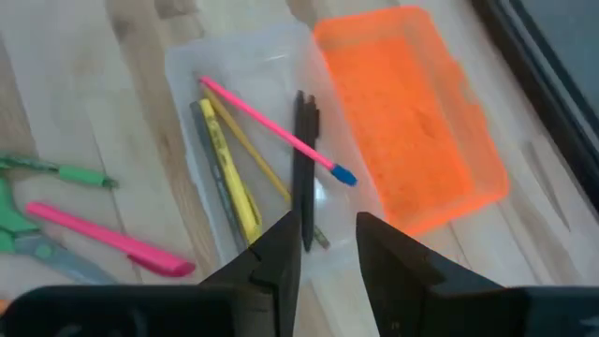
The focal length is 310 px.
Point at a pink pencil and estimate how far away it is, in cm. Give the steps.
Pixel: (342, 173)
Edges: (200, 80), (355, 183)
Size in the image = √((355 - 200)² + (183 - 80)²) = 186 px
True size ≈ 16.9 cm
Distance from the camera = focal length · true size / size in the image = 310 · 16.9 / 186 = 28.2 cm
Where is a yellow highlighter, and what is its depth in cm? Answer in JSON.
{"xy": [246, 210], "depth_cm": 25.3}
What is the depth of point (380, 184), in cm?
29.2
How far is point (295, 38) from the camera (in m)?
0.289
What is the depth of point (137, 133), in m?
0.267
